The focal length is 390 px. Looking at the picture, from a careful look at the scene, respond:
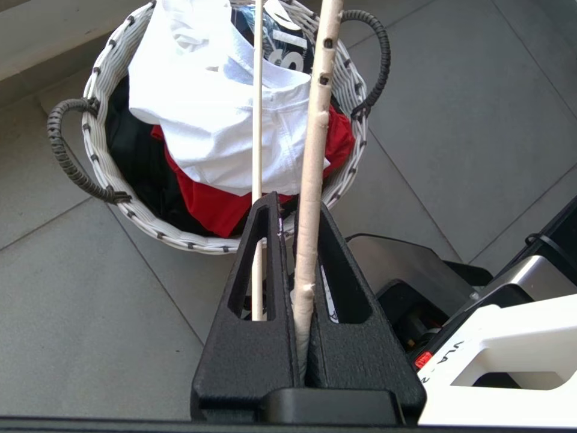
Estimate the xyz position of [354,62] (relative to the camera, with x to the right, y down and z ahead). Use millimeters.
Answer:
(157, -374, 979)

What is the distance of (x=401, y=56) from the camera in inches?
40.33

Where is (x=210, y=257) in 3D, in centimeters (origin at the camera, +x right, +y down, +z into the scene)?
(-16.1, 8.1, 78.5)

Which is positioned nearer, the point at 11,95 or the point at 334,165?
the point at 334,165

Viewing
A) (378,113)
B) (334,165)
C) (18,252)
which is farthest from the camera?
(378,113)

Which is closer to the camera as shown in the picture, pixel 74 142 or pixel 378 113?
pixel 74 142

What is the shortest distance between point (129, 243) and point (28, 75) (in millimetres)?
357

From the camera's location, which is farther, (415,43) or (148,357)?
(415,43)

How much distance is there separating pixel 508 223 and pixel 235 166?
86.7cm

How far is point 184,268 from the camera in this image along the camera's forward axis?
0.763m

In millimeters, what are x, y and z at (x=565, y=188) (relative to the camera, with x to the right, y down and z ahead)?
(742, -75, 1134)

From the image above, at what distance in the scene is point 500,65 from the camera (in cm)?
112.9

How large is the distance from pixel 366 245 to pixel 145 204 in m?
0.336

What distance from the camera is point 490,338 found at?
1.302ft

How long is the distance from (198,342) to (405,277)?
402mm

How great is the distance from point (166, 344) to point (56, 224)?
306 millimetres

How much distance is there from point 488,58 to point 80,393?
126.0cm

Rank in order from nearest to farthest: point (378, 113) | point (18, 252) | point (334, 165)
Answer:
point (334, 165)
point (18, 252)
point (378, 113)

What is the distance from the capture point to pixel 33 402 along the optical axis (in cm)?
64.1

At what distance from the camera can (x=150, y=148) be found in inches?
19.54

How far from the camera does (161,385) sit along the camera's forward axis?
71.3 centimetres

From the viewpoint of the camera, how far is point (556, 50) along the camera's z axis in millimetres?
1210

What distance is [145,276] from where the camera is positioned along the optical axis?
737 mm
